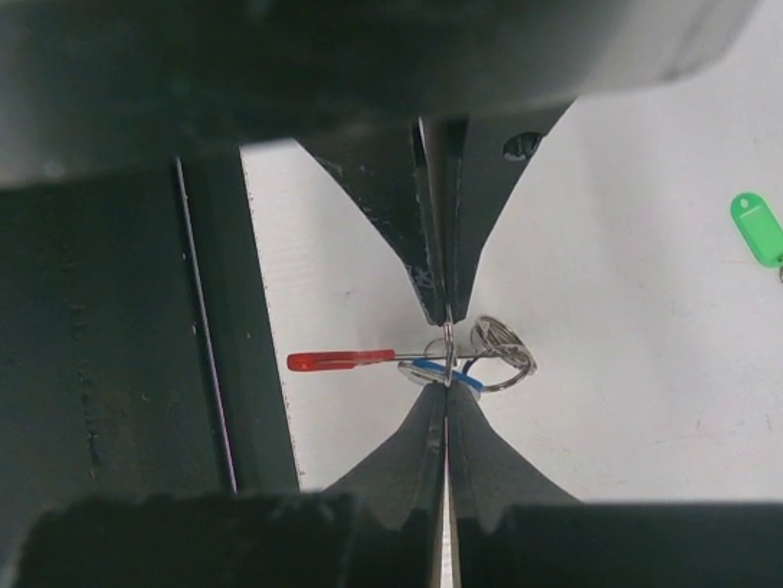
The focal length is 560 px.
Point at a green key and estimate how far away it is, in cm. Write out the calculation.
Position in the image: (760, 229)
Opposite edges: (739, 195), (781, 263)
Apparent size = √((781 − 739)² + (263 − 195)²) = 80 px
Real size ≈ 4.8 cm
Distance from the camera = focal length × real size / apparent size = 560 × 4.8 / 80 = 33.6 cm
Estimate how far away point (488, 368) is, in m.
0.312
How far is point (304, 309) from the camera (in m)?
0.305
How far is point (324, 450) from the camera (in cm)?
29.9
